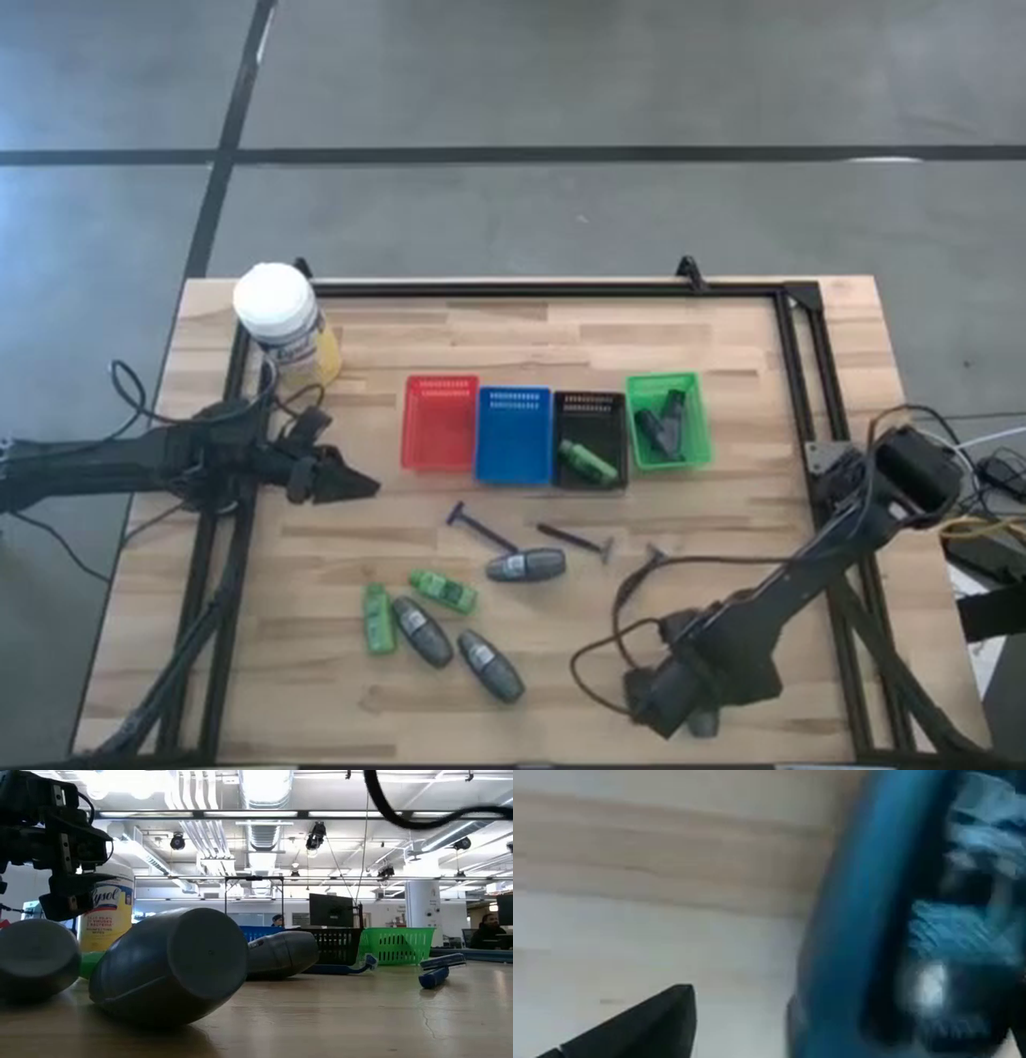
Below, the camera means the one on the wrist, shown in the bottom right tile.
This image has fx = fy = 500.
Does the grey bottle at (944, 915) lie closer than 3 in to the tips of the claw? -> Yes.
